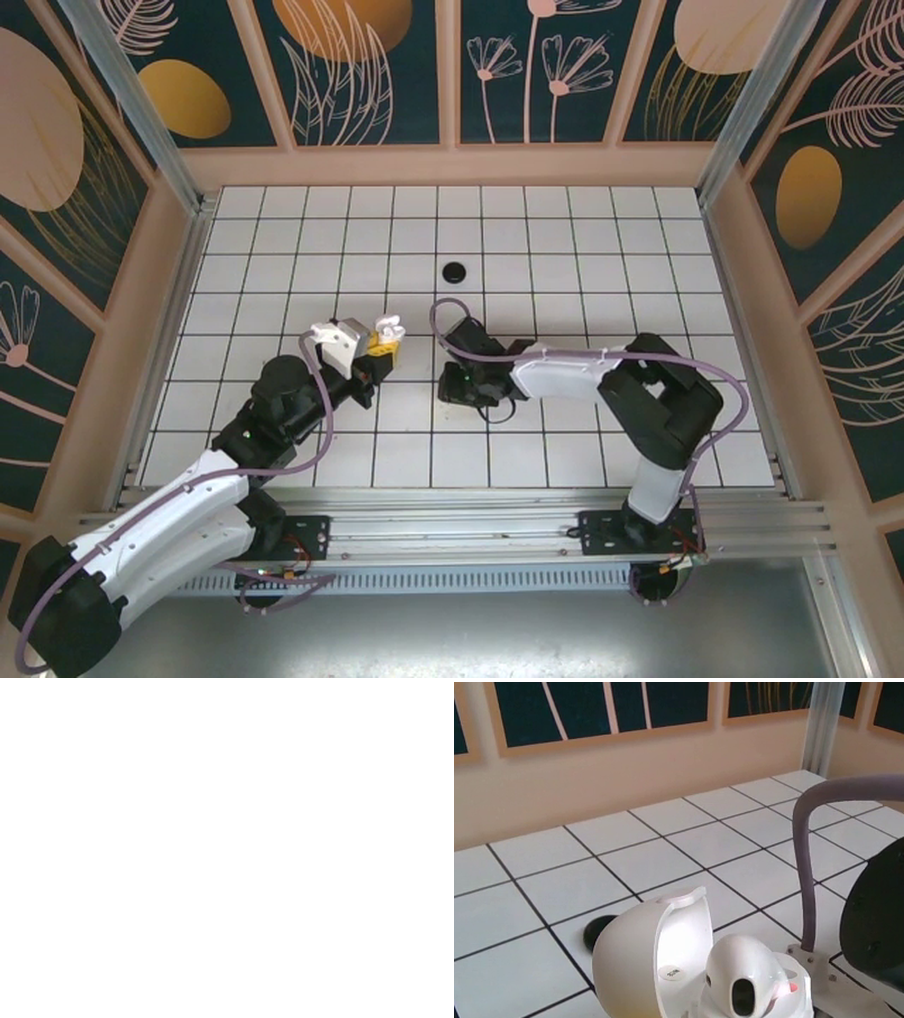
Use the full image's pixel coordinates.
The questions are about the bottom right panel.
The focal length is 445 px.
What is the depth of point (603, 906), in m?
0.478
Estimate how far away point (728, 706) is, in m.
0.726
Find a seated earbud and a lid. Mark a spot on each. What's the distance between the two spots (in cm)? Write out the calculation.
Seated earbud: pixel (747, 983), depth ≈ 6.8 cm
Lid: pixel (647, 973), depth ≈ 7.0 cm
Offset across the image ≈ 1.6 cm
Depth offset = 7.0 - 6.8 = 0.2 cm
Straight-line distance = √(offset across the image² + depth offset²) = √(1.6² + 0.2²) = 1.6 cm
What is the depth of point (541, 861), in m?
0.538
